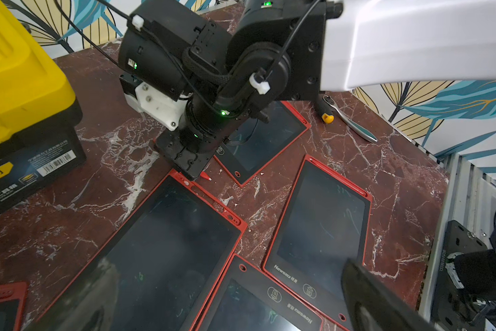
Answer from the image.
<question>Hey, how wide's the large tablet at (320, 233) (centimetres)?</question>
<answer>About 14.7 cm.</answer>
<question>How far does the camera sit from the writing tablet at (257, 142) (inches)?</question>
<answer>About 17.0 in.</answer>
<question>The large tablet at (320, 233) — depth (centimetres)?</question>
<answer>About 36.8 cm.</answer>
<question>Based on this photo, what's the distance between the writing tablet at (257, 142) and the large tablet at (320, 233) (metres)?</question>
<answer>About 0.179 m.</answer>
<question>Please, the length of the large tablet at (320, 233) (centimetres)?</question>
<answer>About 22.1 cm.</answer>
